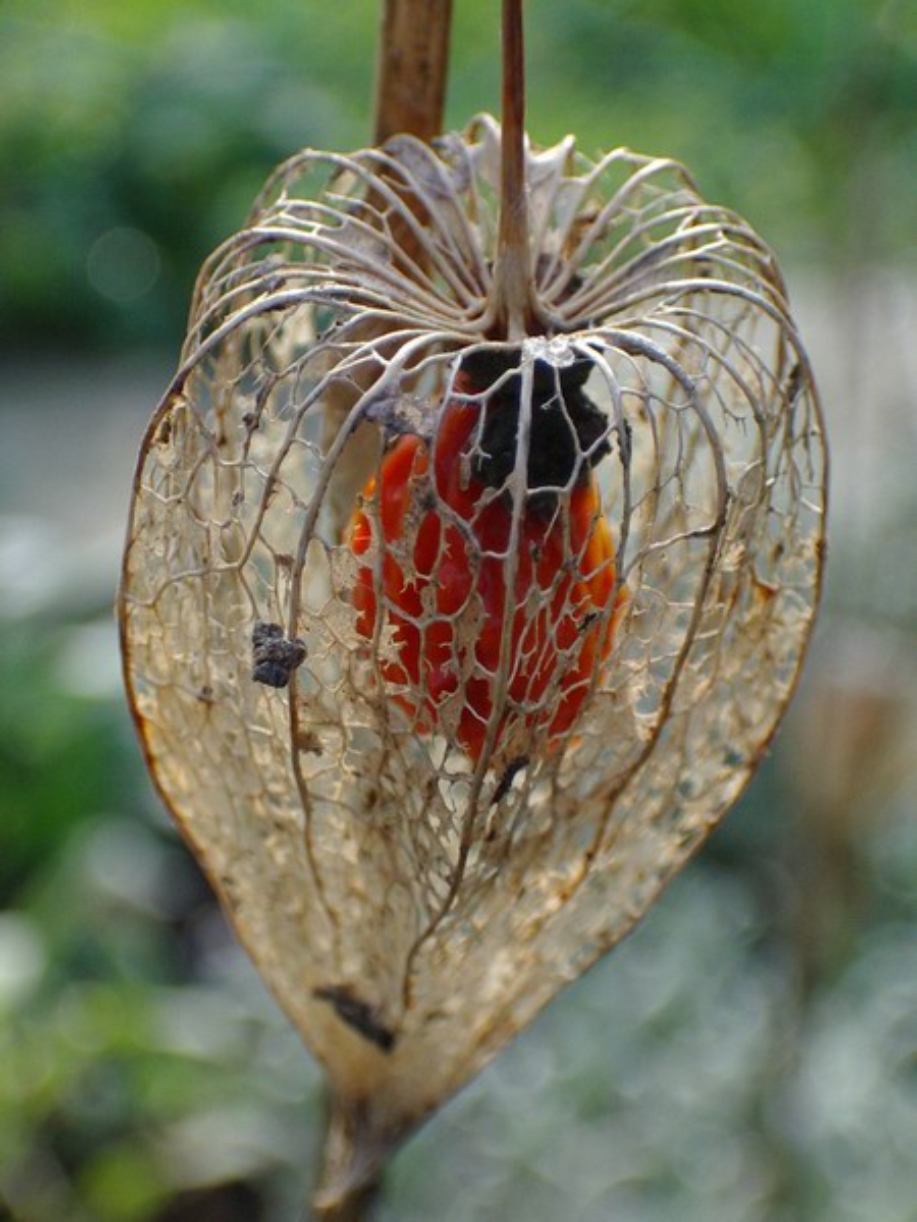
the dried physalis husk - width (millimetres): 35
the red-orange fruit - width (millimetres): 13
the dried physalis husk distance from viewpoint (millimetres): 131
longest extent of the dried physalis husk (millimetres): 55
